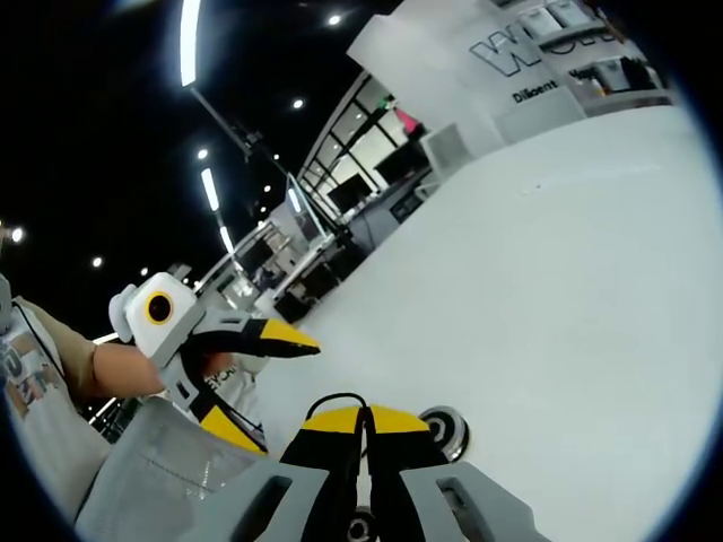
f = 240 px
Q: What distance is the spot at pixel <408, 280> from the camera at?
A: ~0.40 metres
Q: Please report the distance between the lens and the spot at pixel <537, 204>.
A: ~0.29 metres
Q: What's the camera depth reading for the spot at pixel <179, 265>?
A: ~3.49 metres
